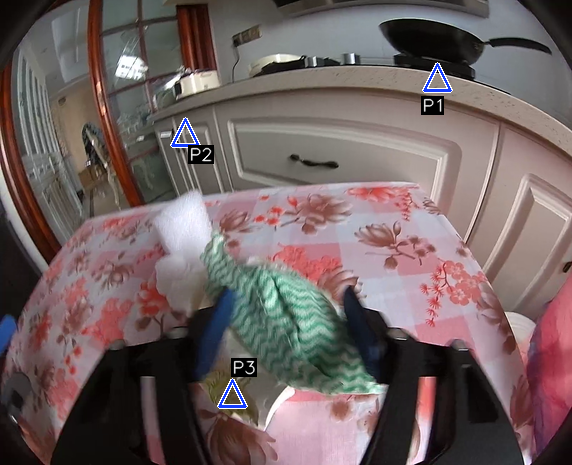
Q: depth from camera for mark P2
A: About 80 centimetres.
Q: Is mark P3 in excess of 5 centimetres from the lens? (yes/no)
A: Yes
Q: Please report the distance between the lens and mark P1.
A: Close to 19 centimetres.
